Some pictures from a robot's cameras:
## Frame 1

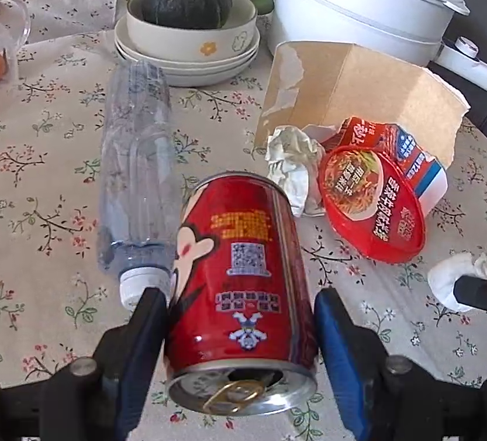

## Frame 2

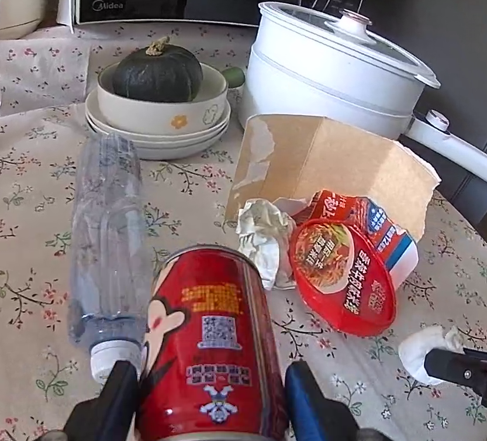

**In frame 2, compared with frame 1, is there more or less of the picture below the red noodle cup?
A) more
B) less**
B) less

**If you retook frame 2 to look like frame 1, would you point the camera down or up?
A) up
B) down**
B) down

